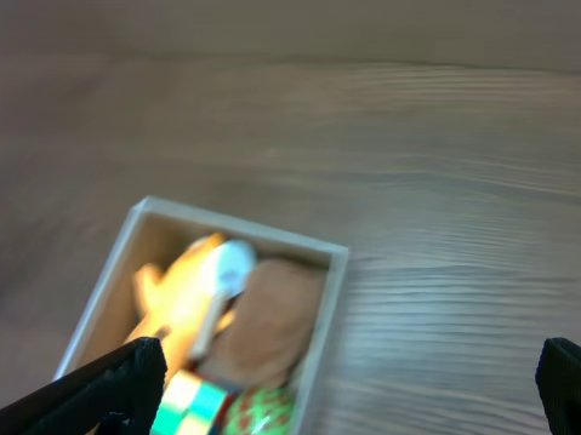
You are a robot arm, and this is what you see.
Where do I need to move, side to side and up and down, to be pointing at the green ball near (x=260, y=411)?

Left 68 millimetres and down 199 millimetres

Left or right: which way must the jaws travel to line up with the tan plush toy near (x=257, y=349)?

Left

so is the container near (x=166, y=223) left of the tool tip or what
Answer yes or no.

Yes

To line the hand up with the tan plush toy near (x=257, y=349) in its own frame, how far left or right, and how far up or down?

Left 68 millimetres and down 149 millimetres

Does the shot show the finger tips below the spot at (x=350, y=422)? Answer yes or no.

No

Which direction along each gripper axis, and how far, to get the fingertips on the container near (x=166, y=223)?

Left 170 millimetres, down 89 millimetres and forward 261 millimetres

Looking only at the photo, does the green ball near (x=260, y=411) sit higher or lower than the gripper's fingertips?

Lower

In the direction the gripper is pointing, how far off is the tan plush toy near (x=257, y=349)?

162 millimetres

